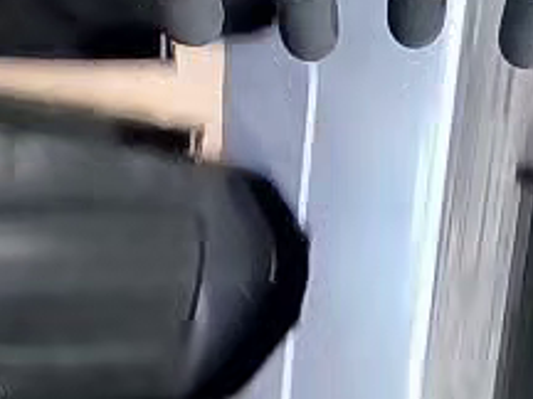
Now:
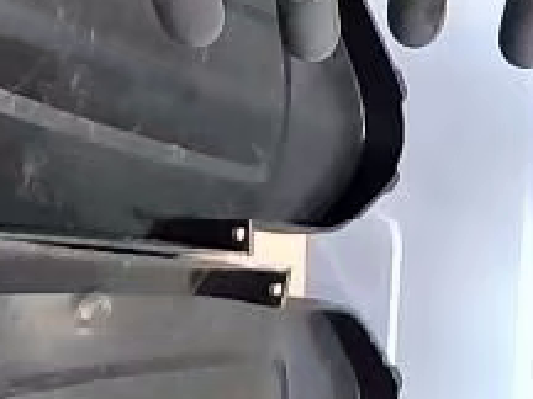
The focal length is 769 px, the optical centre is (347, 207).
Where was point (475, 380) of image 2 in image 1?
[382, 239]
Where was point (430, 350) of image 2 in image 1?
[345, 211]
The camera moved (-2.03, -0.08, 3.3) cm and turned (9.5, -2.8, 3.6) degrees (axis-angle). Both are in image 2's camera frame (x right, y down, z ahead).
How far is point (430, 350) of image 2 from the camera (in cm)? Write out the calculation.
Same point in image 1: (345, 211)
Lens distortion: small
Corrected for the turn = (345, 211) rotated by (-9.5, 2.8, -3.6) degrees = (387, 339)
Shift in x = 387 - 430 = -43 px
Pixels from centre = 387 - 347 = 40 px
Depth = (focal length * move right - pixels from centre * move ahead) / shift = (769 * (-2.03) - 40 * 3.3) / (-43) = (-1561.07 - 132) / (-43) = -1693.07 / (-43) = 39.4 cm
